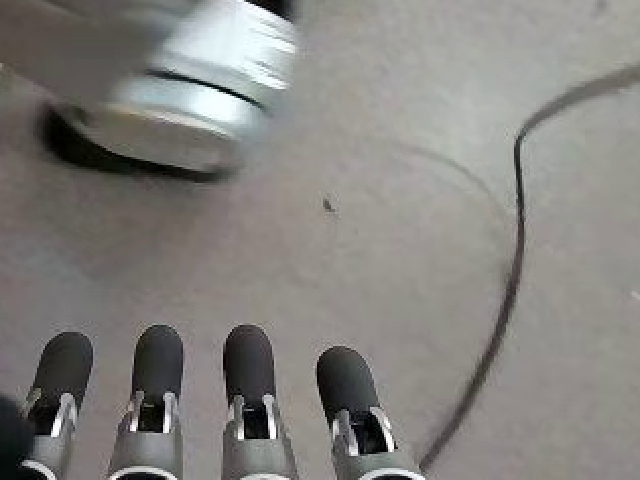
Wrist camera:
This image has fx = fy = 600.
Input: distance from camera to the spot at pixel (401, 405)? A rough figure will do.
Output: Roughly 58 centimeters.
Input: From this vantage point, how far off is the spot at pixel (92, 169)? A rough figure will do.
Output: Roughly 52 centimeters.
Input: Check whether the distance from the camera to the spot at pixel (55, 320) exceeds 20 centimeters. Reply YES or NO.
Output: YES.
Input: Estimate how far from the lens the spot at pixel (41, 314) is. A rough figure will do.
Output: Roughly 54 centimeters.
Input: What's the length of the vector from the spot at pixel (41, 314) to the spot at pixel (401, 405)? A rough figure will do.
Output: Roughly 35 centimeters.
